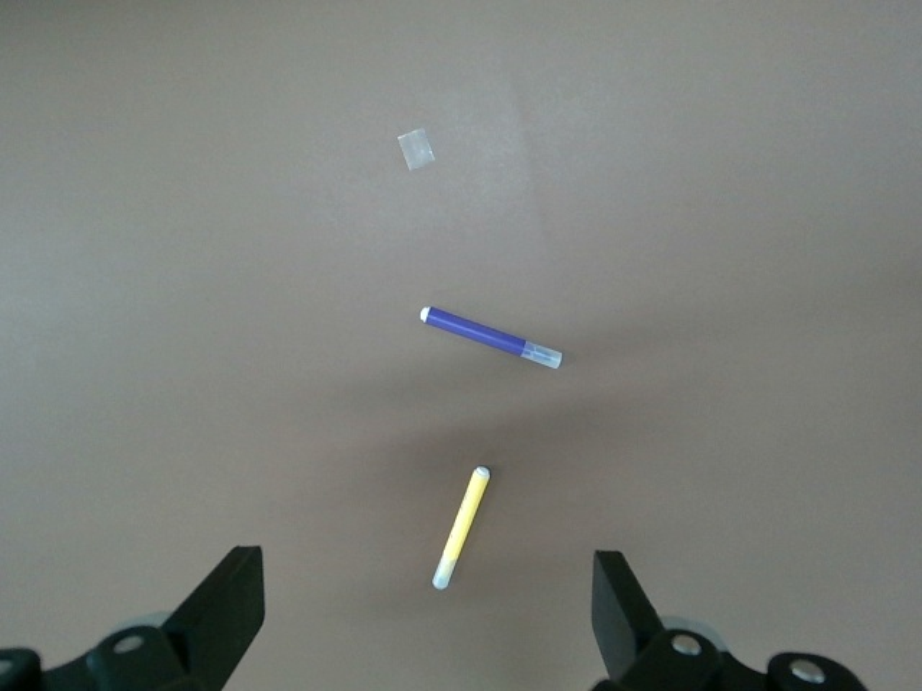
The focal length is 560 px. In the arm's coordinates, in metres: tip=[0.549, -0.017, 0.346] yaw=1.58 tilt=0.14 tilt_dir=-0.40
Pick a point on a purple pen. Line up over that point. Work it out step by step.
Purple pen: pixel (493, 334)
Spot straight below the gripper: (475, 336)
Gap right in the image ≈ 0.017 m
Gap up in the image ≈ 0.002 m
Image right, in the arm's axes = (cos(yaw), sin(yaw)) = (cos(1.58), sin(1.58)) = (-0.009, 1.000)
Image up, in the arm's axes = (-sin(yaw), cos(yaw)) = (-1.000, -0.009)
Move = gap right × image right + gap up × image up = 0.017 × (-0.009, 1.000) + 0.002 × (-1.000, -0.009) = (-0.002, 0.017) m
Target = tip + move = (0.549, -0.017) + (-0.002, 0.017) = (0.547, 0.000) m
Length of the move = √((-0.002)² + 0.017²) = 0.017 m
Already lined up (within 0.02 m)? 0.017 < 0.02, so yes
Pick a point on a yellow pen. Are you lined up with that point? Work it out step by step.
Yellow pen: pixel (461, 529)
Spot straight below the gripper: (475, 336)
Gap right in the image ≈ -0.015 m
Gap up in the image ≈ -0.186 m
Image right, in the arm's axes = (cos(yaw), sin(yaw)) = (cos(1.58), sin(1.58)) = (-0.009, 1.000)
Image up, in the arm's axes = (-sin(yaw), cos(yaw)) = (-1.000, -0.009)
Move = gap right × image right + gap up × image up = -0.015 × (-0.009, 1.000) + (-0.186) × (-1.000, -0.009) = (0.186, -0.013) m
Target = tip + move = (0.549, -0.017) + (0.186, -0.013) = (0.735, -0.030) m
Length of the move = √(0.186² + (-0.013)²) = 0.186 m
Lined up (within 0.02 m)? 0.186 ≥ 0.02, so no
